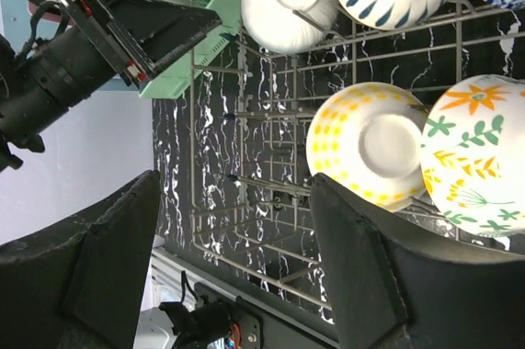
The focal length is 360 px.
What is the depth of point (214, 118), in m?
0.69
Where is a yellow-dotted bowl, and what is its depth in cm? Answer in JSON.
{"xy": [366, 129], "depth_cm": 28.5}
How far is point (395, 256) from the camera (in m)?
0.07
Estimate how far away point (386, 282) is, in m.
0.07
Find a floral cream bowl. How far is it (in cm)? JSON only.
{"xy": [474, 133], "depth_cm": 22.8}
